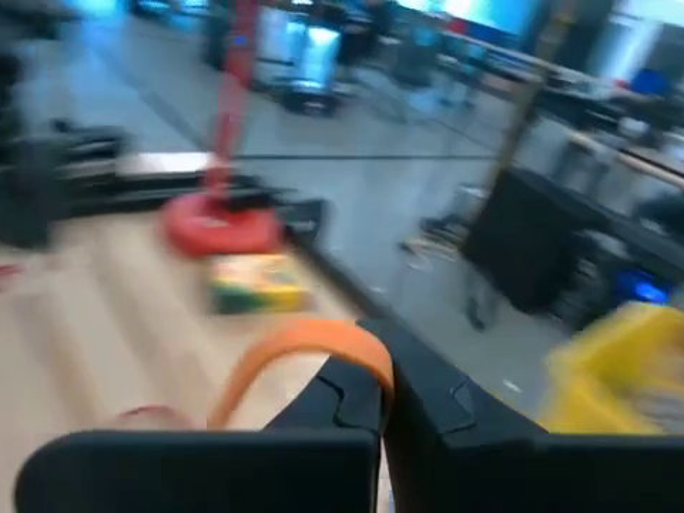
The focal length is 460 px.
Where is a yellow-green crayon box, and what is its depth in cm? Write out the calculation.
Position in the image: (255, 282)
Edge pixels: (210, 285), (304, 282)
Size in pixels = √((304 - 210)² + (285 - 282)²) = 94 px
True size ≈ 10.3 cm
Depth = focal length · true size / size in pixels = 460 · 10.3 / 94 = 50.4 cm
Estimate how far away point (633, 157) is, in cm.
228.0
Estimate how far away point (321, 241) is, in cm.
66.0
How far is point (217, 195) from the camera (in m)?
0.58
